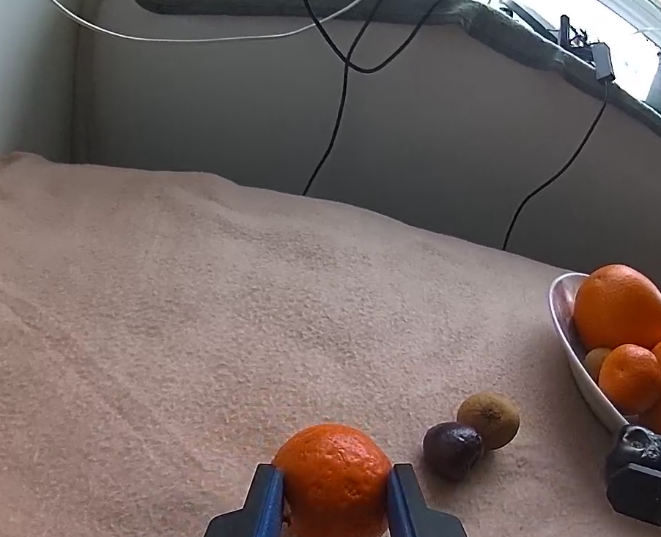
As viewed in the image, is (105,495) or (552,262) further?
(552,262)

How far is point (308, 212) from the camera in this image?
30.8cm

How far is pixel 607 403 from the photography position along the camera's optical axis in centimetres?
18.3

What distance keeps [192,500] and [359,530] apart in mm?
59

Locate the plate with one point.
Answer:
(568, 329)

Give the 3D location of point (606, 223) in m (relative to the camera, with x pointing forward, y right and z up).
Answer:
(0.516, 0.360, 0.076)

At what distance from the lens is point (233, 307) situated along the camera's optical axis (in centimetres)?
21.3

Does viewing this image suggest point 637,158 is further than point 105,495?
Yes

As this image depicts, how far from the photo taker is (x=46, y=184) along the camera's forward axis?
0.261m

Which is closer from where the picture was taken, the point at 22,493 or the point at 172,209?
the point at 22,493

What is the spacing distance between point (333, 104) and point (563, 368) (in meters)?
0.313

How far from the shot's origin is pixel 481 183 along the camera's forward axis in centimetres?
47.6

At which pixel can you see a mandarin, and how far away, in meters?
(333, 497), 0.108 meters

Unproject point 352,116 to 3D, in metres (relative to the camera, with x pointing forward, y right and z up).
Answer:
(0.430, 0.021, 0.152)

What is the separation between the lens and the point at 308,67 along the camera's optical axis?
0.402m

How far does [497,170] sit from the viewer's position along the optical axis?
18.47 inches

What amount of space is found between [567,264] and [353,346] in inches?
17.85

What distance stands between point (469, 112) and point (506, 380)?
31.0cm

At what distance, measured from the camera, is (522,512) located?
0.158m
